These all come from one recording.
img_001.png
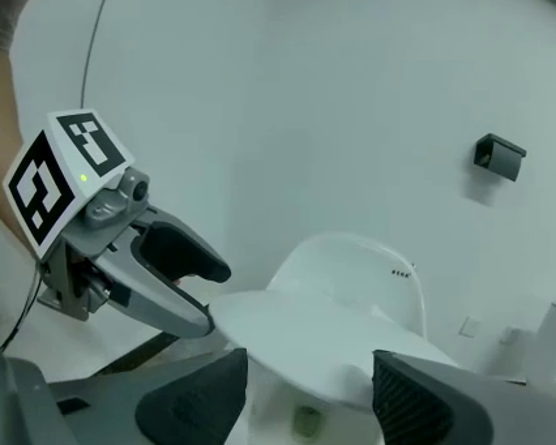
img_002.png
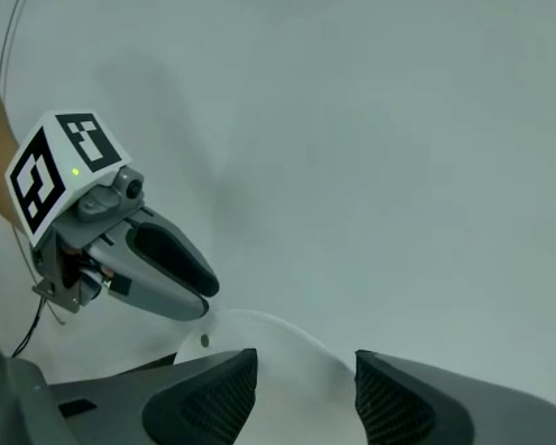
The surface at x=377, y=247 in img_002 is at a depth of 0.351 meters.
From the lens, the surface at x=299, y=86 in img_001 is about 0.840 meters away.
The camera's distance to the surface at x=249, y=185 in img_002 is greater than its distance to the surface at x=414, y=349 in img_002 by 0.357 meters.
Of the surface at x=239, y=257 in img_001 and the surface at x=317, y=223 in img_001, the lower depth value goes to the surface at x=317, y=223 in img_001.
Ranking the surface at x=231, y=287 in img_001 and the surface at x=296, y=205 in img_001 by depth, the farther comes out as the surface at x=231, y=287 in img_001.
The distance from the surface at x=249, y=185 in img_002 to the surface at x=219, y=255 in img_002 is 0.322 meters.
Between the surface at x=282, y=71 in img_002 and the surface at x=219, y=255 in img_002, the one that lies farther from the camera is the surface at x=219, y=255 in img_002.
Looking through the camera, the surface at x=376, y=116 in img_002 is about 0.349 meters away.
